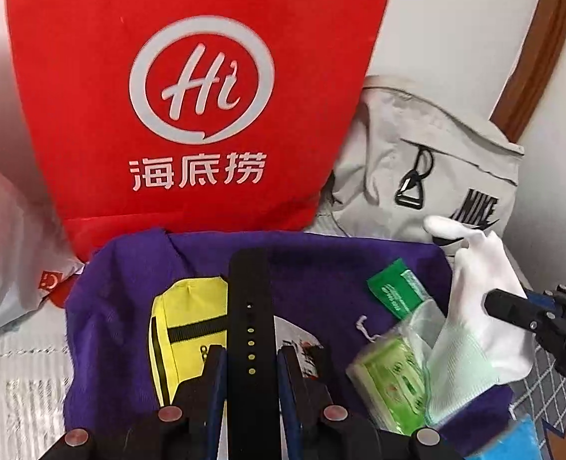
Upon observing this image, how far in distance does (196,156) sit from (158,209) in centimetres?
5.5

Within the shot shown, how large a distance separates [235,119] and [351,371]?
0.194 meters

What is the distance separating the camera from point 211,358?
4.05 inches

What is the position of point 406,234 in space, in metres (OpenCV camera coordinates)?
(0.130, 0.001, 0.306)

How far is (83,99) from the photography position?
0.459 ft

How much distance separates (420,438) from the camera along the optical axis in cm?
6.1

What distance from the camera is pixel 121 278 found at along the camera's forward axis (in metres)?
0.202

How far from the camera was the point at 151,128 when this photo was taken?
17.1 cm

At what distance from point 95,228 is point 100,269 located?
0.041 metres

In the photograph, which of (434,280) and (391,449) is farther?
(434,280)

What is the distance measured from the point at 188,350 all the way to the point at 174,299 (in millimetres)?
36

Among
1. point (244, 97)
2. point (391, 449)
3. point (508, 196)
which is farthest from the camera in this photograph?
point (508, 196)

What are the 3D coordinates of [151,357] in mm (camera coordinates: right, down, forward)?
(-86, 82, 177)

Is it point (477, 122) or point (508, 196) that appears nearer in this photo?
point (477, 122)

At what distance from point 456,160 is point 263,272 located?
0.260 m

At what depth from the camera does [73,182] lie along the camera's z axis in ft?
0.581

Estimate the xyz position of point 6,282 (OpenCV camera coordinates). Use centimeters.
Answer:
(-19.8, 2.9, 15.3)

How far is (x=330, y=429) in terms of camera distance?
0.221 ft

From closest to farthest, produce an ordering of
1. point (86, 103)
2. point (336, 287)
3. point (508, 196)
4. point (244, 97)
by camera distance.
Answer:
point (86, 103)
point (244, 97)
point (336, 287)
point (508, 196)

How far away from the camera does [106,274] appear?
0.191m

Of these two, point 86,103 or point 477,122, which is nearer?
point 86,103

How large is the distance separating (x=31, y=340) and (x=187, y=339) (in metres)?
0.135

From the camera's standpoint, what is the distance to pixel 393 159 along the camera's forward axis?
287 millimetres
